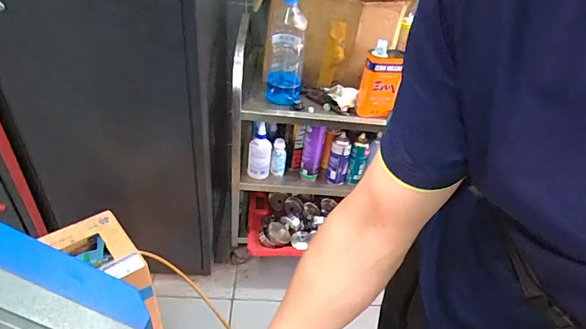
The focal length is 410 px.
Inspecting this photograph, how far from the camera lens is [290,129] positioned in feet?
4.51

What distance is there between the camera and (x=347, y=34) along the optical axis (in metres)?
1.22

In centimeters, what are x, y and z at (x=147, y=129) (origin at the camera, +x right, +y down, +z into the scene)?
(-48.1, -11.5, 139.9)

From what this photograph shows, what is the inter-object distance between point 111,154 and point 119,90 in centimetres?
26.8

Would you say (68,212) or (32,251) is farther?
(68,212)

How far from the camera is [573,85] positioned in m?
0.23

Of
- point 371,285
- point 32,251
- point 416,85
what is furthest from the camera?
point 32,251

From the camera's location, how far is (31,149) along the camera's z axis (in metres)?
1.28

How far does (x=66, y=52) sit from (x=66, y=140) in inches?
12.79

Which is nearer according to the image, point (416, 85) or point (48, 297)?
point (416, 85)

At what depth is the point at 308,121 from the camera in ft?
4.04

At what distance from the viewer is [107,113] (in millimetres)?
1295

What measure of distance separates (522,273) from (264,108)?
89.2cm

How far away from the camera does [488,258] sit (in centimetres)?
47.8

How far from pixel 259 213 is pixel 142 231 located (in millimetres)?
448

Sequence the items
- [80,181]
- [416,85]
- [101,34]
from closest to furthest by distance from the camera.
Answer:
[416,85] → [101,34] → [80,181]

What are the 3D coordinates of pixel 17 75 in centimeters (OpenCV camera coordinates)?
(-70.7, -22.6, 110.9)

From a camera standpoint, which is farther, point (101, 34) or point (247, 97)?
point (247, 97)

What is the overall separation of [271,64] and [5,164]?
848 mm

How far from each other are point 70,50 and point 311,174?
791mm

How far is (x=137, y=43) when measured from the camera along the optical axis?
1109mm

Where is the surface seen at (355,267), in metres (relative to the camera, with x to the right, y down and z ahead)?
(0.068, 0.112, 0.440)

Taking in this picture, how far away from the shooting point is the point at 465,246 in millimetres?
497
